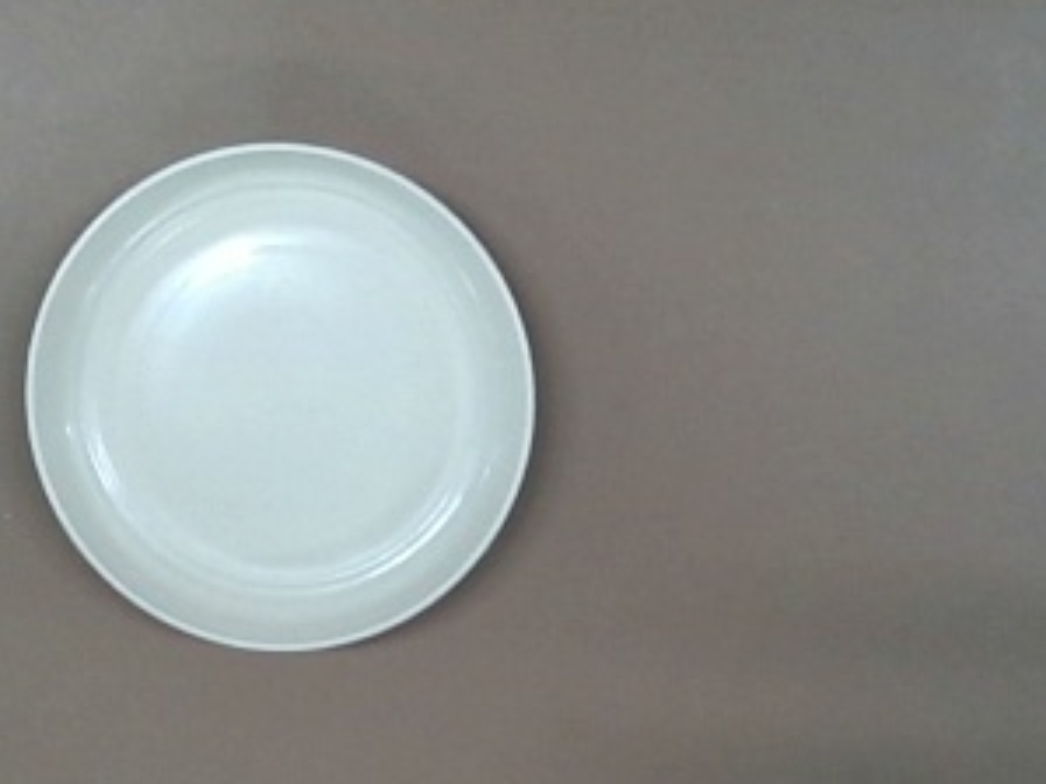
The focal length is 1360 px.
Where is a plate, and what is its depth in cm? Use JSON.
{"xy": [278, 365], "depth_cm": 54.4}
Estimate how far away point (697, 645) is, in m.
0.557
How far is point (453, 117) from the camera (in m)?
0.533
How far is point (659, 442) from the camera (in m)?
0.547
